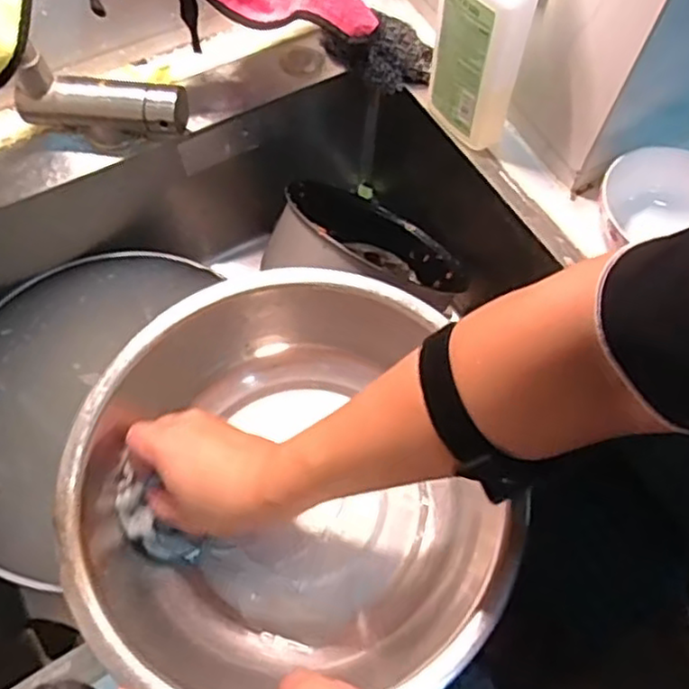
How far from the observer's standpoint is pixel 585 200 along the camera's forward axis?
632 millimetres

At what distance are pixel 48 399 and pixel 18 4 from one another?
363 mm

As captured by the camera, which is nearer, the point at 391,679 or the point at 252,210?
the point at 391,679

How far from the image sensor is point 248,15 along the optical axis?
0.540 metres

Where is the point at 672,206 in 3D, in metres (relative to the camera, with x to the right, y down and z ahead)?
(0.298, -0.127, 0.601)

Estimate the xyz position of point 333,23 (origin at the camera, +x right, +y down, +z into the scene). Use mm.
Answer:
(-8, -238, 484)

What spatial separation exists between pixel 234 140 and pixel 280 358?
0.286 metres

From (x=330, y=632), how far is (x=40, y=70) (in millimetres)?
499

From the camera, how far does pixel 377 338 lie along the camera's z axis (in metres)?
0.507

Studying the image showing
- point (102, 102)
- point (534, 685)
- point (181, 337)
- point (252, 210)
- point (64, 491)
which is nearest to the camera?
point (64, 491)

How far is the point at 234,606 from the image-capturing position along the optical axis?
0.473 m

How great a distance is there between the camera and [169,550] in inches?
18.68

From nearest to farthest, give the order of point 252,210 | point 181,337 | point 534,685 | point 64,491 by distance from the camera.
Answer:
point 64,491, point 181,337, point 252,210, point 534,685

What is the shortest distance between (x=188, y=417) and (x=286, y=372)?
0.100 meters

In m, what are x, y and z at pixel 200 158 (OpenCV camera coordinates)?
(-0.147, -0.193, 0.690)

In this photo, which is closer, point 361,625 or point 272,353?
point 361,625

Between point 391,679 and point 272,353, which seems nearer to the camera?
point 391,679

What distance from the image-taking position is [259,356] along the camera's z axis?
0.517m

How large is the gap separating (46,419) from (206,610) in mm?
284

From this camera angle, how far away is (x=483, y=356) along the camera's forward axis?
31.4cm

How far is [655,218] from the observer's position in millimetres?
611

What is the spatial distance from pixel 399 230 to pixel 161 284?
27.0 cm

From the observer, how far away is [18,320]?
682 mm
